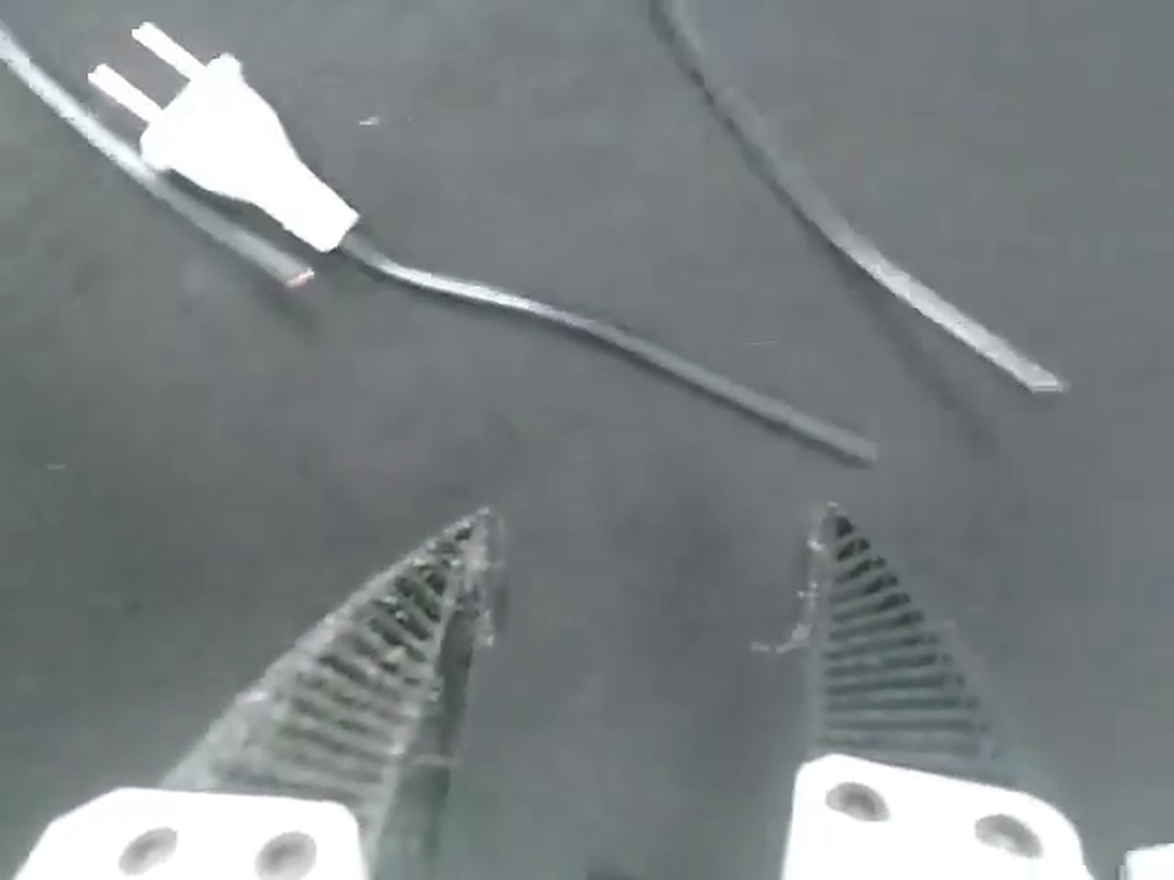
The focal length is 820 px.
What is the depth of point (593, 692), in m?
0.190
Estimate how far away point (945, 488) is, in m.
0.194
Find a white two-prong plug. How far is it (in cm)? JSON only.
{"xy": [217, 136], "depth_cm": 17.3}
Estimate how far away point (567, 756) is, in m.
0.190
